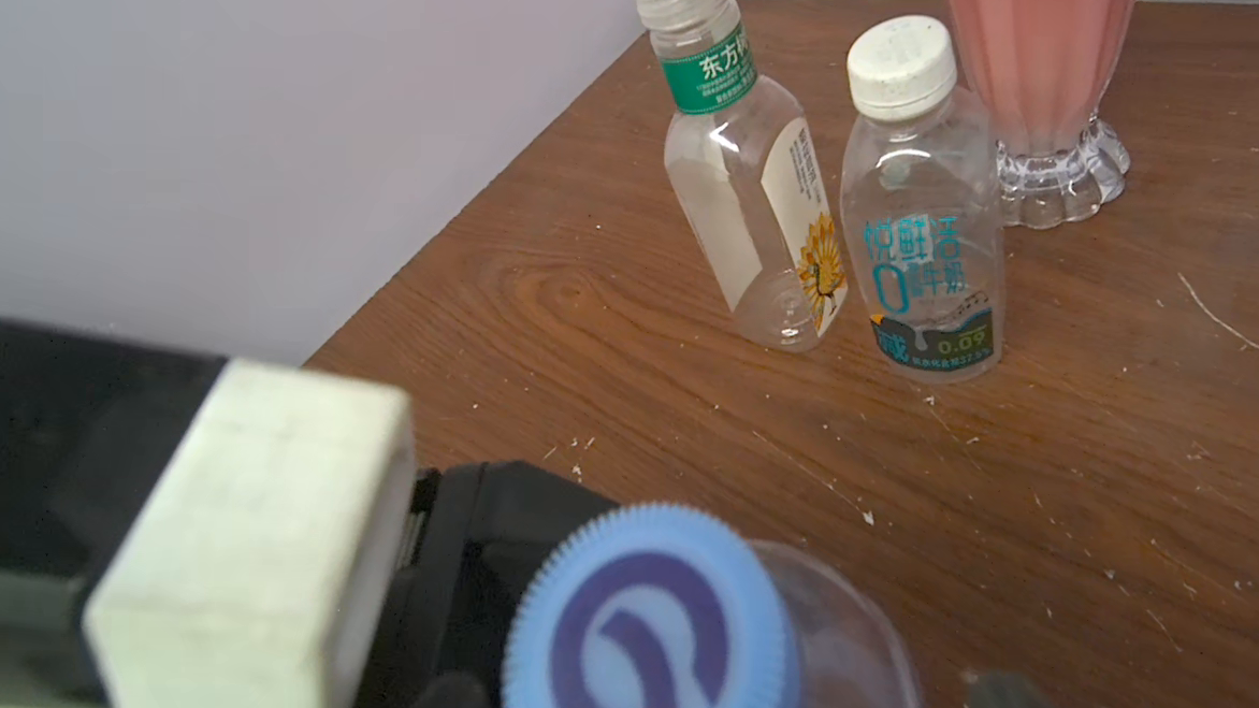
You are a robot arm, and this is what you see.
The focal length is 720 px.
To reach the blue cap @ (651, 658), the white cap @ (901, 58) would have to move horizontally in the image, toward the left.
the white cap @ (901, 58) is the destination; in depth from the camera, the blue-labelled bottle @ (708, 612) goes farther
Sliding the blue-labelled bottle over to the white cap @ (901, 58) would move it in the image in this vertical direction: up.
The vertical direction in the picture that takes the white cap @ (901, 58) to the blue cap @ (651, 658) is down.
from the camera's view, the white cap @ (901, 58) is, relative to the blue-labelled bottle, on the right.
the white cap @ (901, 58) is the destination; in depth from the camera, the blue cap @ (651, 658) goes farther
